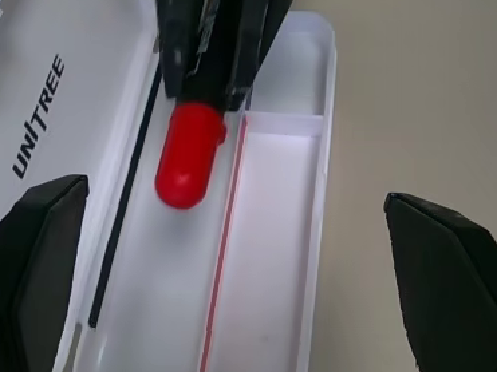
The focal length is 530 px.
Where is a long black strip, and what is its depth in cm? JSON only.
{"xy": [102, 284], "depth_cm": 22.5}
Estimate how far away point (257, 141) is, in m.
0.247
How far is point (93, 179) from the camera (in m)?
0.233
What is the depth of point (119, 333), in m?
0.216
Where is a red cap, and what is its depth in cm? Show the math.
Position in the image: (197, 130)
Endpoints: (171, 206), (205, 104)
Apparent size = √((205 − 171)² + (206 − 104)²) = 108 px
Real size ≈ 3.9 cm
Depth = focal length × real size ÷ apparent size = 530 × 3.9 ÷ 108 = 19.1 cm
